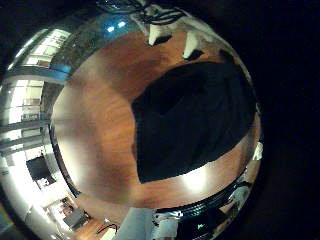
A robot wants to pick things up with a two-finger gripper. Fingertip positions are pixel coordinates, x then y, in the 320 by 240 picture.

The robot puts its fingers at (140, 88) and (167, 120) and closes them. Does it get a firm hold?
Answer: Yes

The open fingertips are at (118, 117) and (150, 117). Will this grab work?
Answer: No

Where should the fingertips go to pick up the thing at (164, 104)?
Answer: [[145, 91], [167, 112]]

